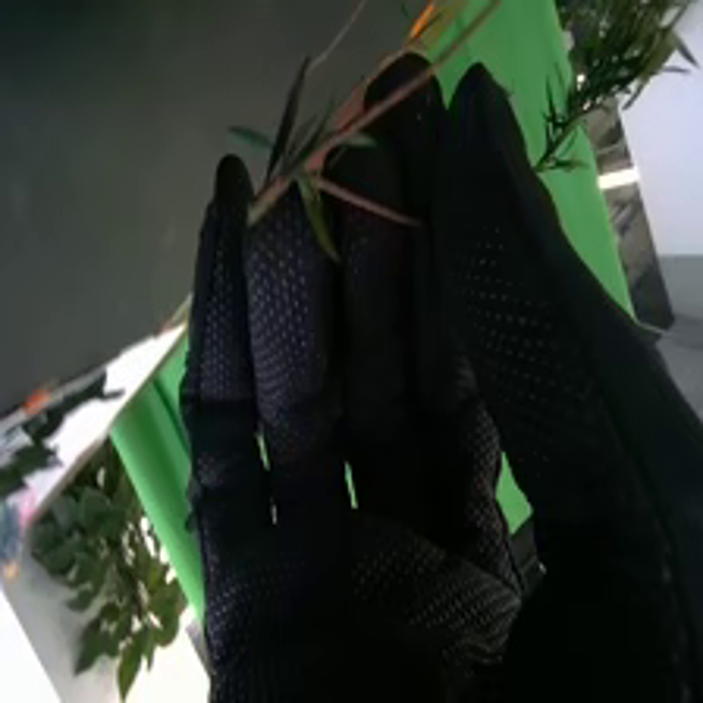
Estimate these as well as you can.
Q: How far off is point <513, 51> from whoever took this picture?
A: Roughly 45.1in from the viewpoint.
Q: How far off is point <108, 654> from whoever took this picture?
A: Roughly 104.0in from the viewpoint.
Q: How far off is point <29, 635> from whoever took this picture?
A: Roughly 92.2in from the viewpoint.
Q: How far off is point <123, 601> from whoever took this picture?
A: Roughly 110.4in from the viewpoint.
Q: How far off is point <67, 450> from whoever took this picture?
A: Roughly 13.1in from the viewpoint.
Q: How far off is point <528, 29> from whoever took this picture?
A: Roughly 45.0in from the viewpoint.
